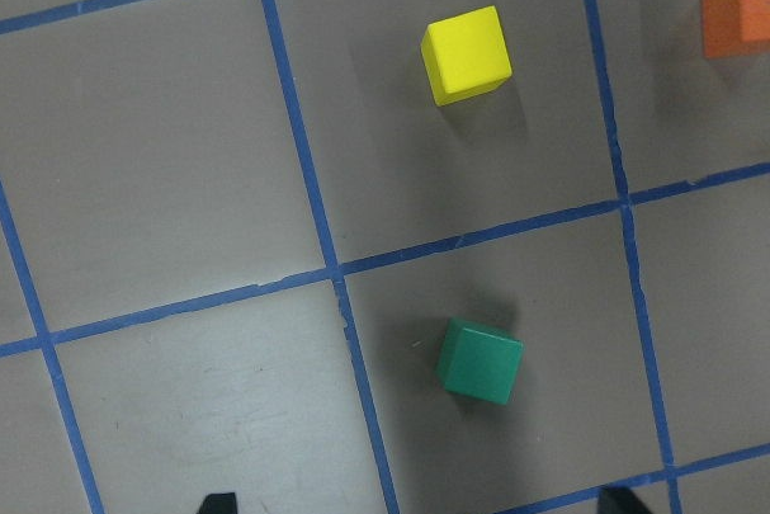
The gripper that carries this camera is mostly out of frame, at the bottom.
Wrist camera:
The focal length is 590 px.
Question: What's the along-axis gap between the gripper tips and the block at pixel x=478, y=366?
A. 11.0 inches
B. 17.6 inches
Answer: A

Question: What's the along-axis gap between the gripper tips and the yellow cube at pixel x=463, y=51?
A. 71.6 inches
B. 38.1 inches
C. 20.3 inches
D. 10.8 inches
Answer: D

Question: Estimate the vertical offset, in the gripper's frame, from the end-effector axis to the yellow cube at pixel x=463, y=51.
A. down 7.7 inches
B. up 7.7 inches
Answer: B

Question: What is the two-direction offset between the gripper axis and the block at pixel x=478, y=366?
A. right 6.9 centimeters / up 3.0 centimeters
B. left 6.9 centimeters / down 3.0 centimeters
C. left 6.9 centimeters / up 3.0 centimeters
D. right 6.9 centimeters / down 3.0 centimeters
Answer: D

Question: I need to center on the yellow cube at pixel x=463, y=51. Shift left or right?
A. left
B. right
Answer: B

